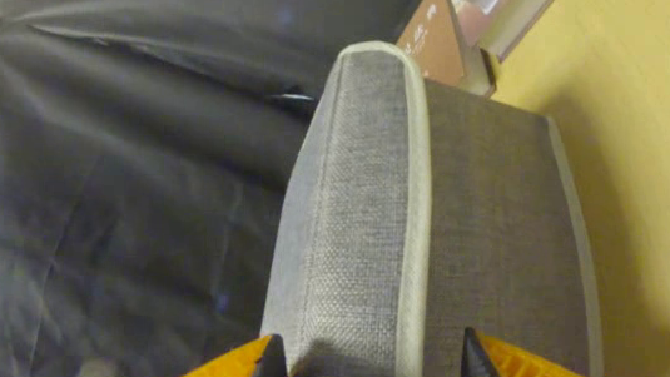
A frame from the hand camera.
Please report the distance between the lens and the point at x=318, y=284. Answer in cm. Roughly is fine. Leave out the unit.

16

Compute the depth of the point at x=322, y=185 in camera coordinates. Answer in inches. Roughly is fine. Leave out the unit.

7

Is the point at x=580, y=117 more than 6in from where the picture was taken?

Yes

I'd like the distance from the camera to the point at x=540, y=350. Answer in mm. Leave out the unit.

182

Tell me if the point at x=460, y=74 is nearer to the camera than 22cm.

No

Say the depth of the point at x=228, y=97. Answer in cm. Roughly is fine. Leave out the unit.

103

